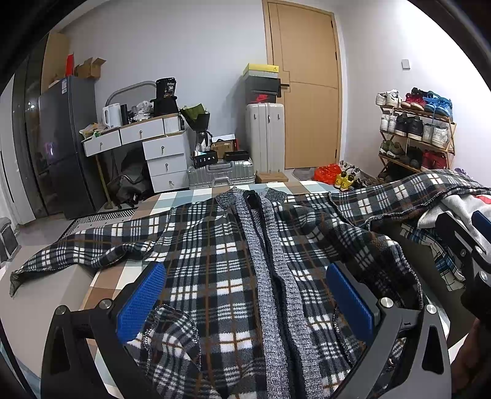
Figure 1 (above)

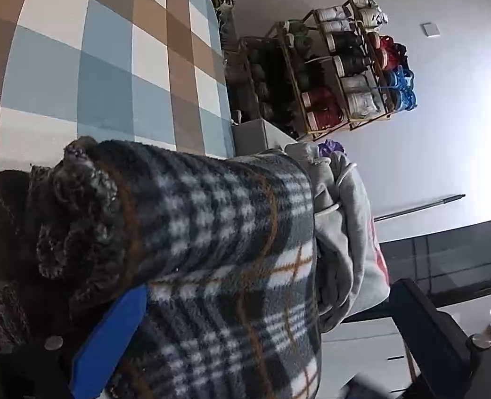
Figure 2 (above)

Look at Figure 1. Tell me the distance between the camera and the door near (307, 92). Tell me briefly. 5.7 feet or so.
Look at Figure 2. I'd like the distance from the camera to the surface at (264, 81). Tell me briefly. About 4.7 feet from the camera.
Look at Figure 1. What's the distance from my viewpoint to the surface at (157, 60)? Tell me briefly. Somewhere near 4.3 feet.
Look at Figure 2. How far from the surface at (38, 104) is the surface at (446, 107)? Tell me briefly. About 5.7 feet, straight-line.
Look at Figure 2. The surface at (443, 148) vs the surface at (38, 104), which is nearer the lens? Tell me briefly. Closer: the surface at (38, 104)
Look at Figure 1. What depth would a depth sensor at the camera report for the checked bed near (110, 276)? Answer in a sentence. Its depth is about 1.0 feet.
